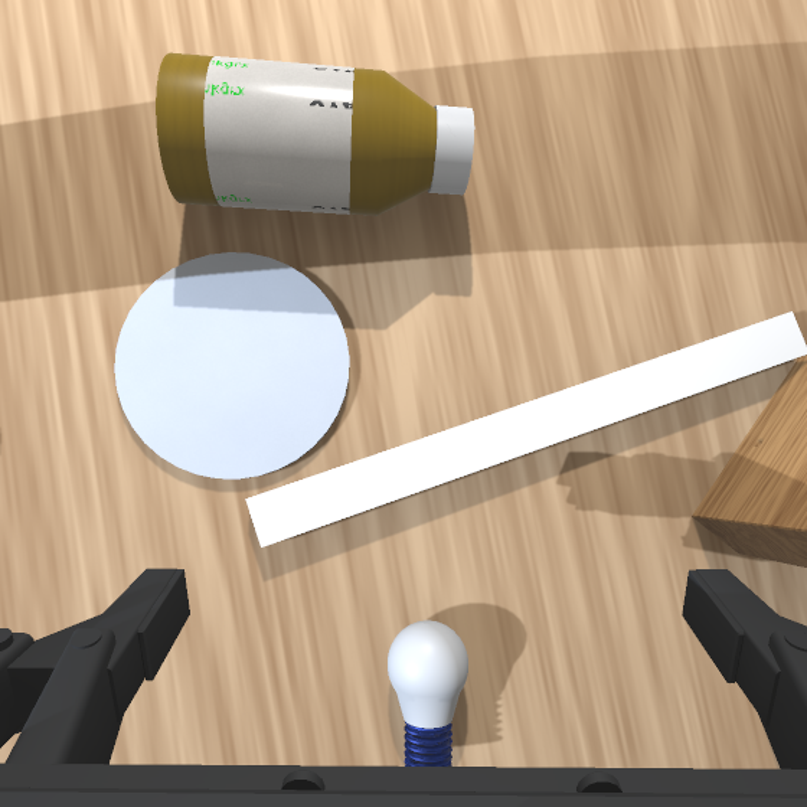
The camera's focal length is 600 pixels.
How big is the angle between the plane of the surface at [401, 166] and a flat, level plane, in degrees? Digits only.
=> 53
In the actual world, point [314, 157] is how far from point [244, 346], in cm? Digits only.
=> 7.4
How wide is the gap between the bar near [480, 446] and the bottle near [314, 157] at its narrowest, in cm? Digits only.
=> 8.2
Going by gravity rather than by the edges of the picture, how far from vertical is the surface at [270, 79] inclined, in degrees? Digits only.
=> 74
